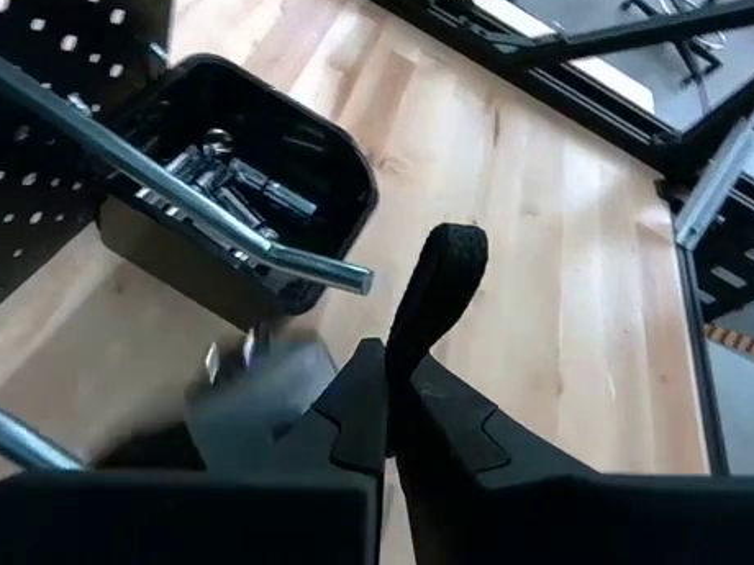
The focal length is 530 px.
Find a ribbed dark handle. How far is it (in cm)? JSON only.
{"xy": [451, 264], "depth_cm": 7.9}
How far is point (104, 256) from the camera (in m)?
0.296
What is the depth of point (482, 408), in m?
0.075
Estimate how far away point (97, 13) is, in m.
0.207
